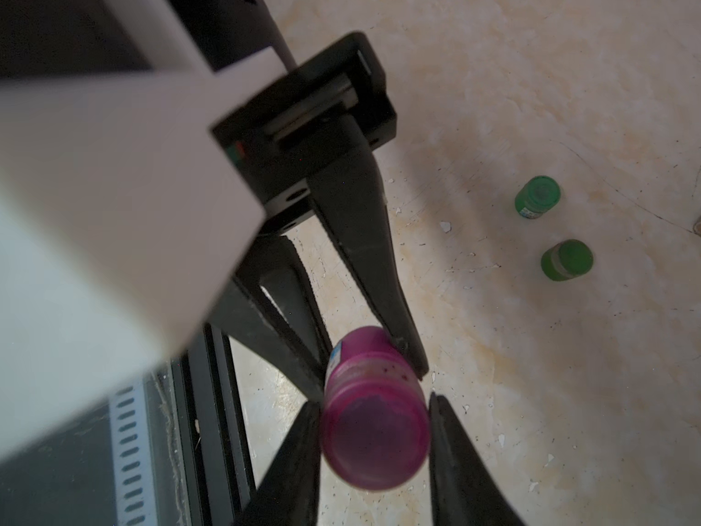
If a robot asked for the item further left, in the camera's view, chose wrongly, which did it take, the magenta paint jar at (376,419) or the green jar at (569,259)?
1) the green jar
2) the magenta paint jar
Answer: 1
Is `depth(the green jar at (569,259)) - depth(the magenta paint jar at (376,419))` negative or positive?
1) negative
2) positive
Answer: 2
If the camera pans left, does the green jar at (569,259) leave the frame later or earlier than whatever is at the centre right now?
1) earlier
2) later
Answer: 1
